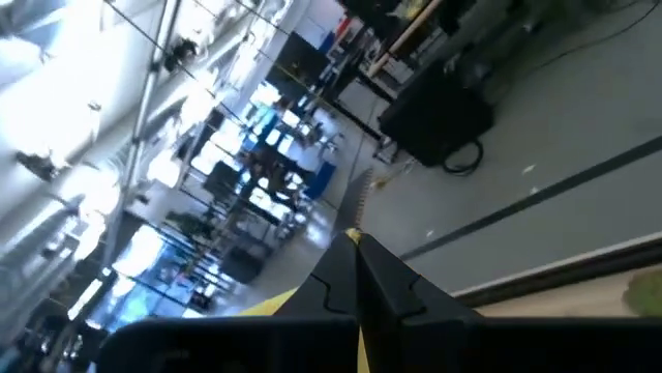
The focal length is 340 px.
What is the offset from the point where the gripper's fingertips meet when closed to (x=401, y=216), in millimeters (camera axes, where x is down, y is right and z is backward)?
(205, 593, -2679)

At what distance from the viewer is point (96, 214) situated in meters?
3.88

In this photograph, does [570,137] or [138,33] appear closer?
[570,137]

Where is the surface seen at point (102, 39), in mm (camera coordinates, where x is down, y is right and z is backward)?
(-1408, -2138, -3141)

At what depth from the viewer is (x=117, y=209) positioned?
4032 mm

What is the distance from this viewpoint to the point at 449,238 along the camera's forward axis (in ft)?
6.97

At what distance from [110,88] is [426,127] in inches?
129.06

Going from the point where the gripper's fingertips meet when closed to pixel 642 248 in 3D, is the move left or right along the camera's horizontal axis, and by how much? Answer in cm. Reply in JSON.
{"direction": "right", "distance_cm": 36.5}

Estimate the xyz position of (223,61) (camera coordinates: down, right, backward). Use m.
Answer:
(-1.532, -1.267, -4.032)

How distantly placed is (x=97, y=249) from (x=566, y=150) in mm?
4754

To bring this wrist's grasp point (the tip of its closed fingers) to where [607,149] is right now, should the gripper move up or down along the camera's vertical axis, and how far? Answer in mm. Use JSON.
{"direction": "up", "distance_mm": 201}

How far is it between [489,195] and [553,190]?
389 millimetres

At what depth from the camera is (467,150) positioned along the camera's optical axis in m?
2.51

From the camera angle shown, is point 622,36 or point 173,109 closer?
point 622,36

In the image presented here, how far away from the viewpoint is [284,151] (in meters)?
4.18

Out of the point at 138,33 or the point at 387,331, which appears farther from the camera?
the point at 138,33

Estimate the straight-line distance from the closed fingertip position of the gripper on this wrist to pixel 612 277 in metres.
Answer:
0.47

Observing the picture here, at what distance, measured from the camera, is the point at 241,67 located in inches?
160.38

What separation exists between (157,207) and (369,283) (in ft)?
15.03

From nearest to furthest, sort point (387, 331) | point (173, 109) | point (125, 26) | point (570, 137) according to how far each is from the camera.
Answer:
point (387, 331)
point (570, 137)
point (125, 26)
point (173, 109)

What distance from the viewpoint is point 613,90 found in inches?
66.92

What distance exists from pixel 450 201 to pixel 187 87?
3318 mm

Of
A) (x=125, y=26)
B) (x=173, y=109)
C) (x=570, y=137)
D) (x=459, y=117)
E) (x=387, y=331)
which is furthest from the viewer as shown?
(x=173, y=109)

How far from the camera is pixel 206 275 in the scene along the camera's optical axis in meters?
4.25

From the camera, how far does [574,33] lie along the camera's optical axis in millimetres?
2243

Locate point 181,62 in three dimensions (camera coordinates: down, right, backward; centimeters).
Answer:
(-149.2, -174.5, -394.9)

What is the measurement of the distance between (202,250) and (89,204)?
136.6 centimetres
